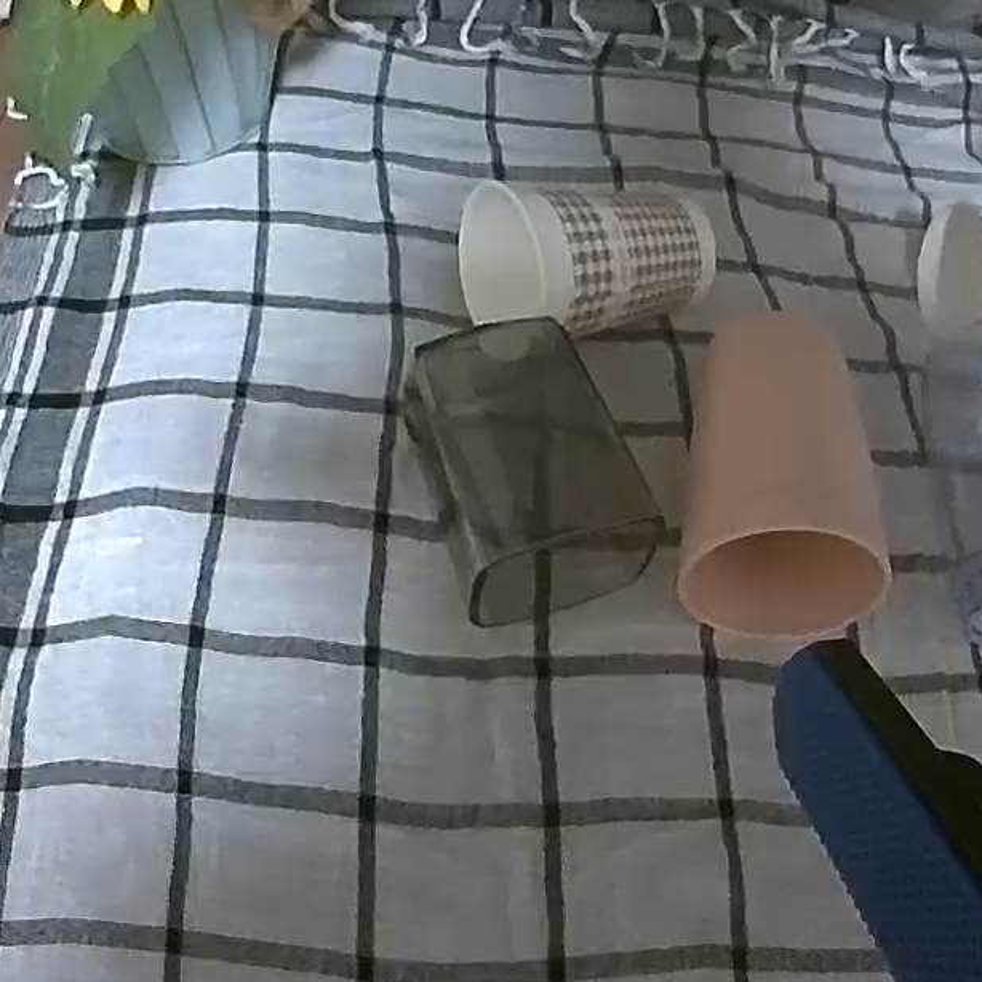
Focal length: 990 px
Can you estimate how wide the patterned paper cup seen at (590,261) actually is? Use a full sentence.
The real width of the patterned paper cup seen at (590,261) is roughly 5.7 cm.

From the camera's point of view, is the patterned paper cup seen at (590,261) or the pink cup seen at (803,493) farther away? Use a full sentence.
Between the patterned paper cup seen at (590,261) and the pink cup seen at (803,493), the one that lies farther from the camera is the patterned paper cup.

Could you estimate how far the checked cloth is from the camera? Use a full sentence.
From where the picture was taken, the checked cloth is about 26.7 cm away.

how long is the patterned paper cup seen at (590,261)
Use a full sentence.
A ruler laid along the patterned paper cup seen at (590,261) would read about 10.9 cm.

